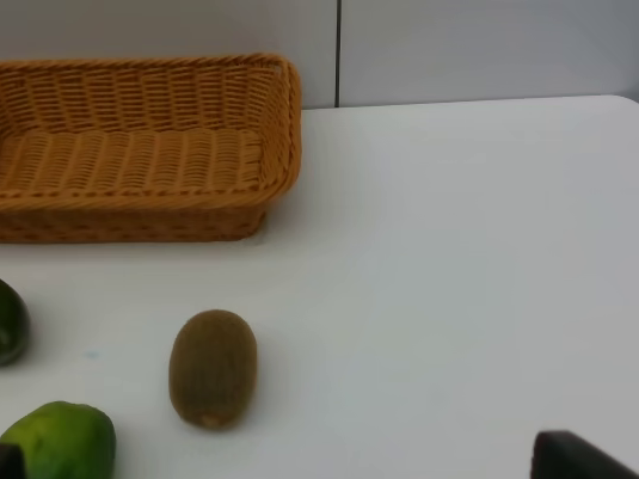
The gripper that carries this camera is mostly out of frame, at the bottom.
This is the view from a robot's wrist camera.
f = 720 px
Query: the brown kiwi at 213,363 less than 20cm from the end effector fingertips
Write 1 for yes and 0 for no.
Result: 0
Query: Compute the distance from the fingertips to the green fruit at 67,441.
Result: 28.2cm, roughly.
